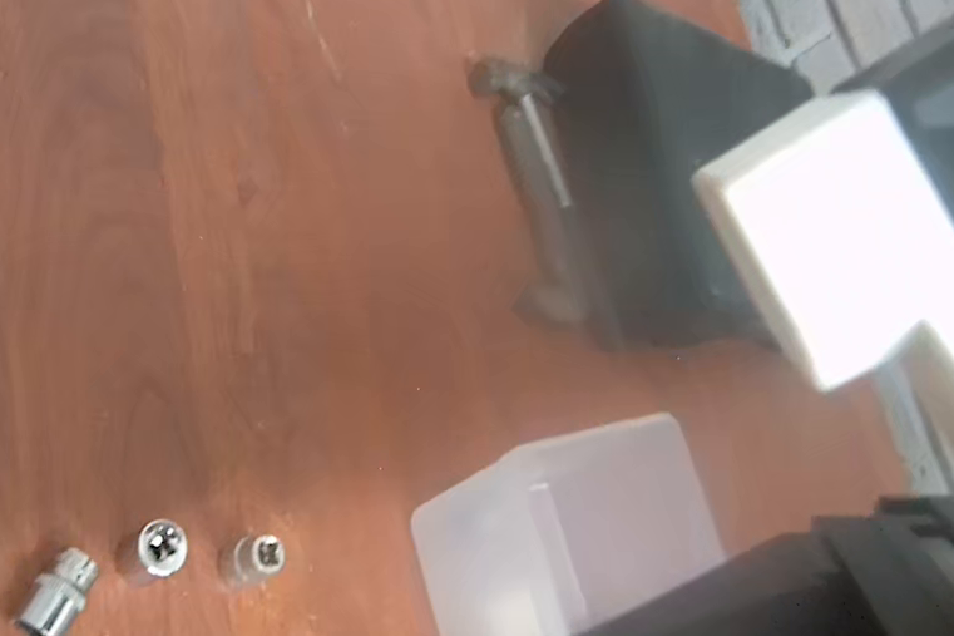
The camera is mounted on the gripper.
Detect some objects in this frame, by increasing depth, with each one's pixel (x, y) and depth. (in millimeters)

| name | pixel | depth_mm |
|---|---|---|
| silver metal socket | [159, 550] | 273 |
| silver metal socket | [257, 558] | 286 |

